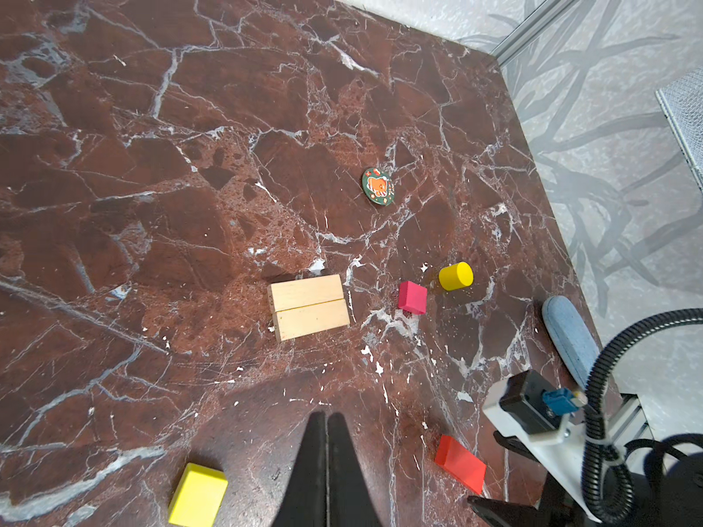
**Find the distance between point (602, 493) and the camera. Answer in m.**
approx. 0.224 metres

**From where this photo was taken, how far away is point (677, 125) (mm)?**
approx. 457 millimetres

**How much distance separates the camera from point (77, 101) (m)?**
approx. 0.233 metres

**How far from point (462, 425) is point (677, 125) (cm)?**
approx. 50.2 centimetres

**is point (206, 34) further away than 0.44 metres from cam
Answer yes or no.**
no

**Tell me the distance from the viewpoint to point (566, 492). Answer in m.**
approx. 0.238 metres

